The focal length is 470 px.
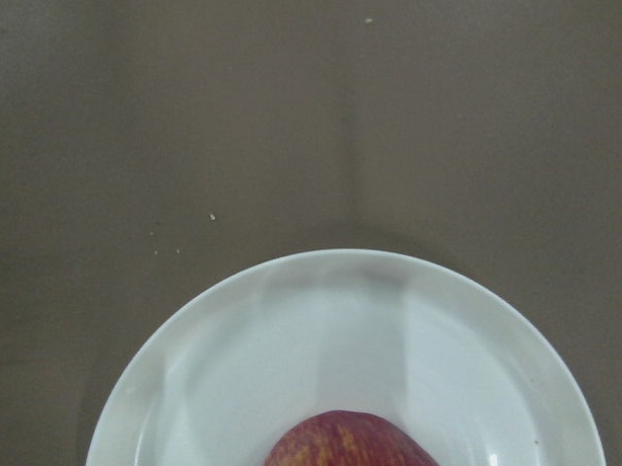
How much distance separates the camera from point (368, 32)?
0.191m

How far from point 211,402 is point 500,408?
0.353ft

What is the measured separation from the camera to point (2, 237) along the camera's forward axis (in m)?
0.188

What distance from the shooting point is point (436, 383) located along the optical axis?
0.577 ft

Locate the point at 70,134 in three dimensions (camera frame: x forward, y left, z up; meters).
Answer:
(0.189, 0.097, 0.040)

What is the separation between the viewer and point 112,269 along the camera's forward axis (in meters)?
0.188

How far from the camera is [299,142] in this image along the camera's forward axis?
0.621 ft

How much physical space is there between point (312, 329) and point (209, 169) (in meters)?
0.075

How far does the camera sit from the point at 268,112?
0.189m

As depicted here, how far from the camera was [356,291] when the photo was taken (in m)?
0.176

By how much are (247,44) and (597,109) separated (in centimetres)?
14.5

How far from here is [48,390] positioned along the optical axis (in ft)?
0.613

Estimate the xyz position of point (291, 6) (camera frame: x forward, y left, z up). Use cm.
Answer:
(19.1, 0.8, 9.2)

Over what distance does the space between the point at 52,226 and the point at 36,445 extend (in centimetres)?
8.7

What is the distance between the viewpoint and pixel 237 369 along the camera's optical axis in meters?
0.178

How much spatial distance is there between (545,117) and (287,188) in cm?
10.8

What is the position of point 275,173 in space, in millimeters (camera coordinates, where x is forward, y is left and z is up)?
(189, 14, 24)

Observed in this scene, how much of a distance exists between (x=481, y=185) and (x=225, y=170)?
10.3cm
